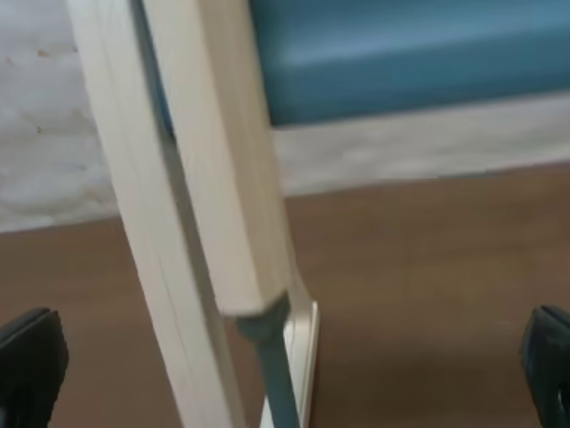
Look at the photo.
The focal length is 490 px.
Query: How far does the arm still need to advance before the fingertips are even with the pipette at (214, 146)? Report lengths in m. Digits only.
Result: 0.04
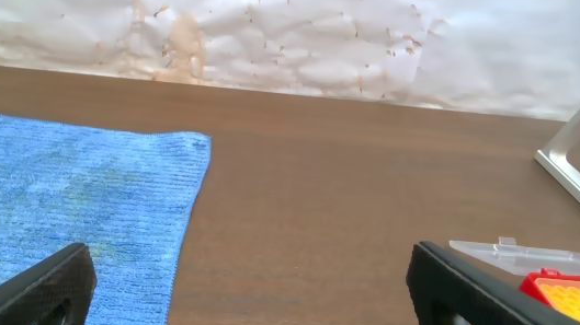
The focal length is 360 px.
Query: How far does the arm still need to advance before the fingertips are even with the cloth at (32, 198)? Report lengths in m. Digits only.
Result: 0.20
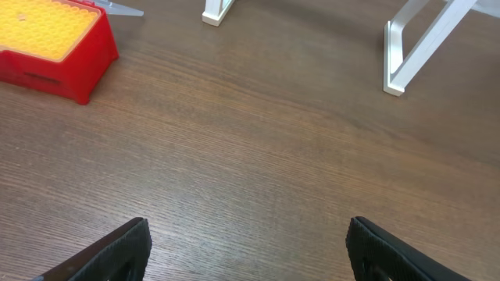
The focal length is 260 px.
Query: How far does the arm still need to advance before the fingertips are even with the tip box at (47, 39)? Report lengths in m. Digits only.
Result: 0.18
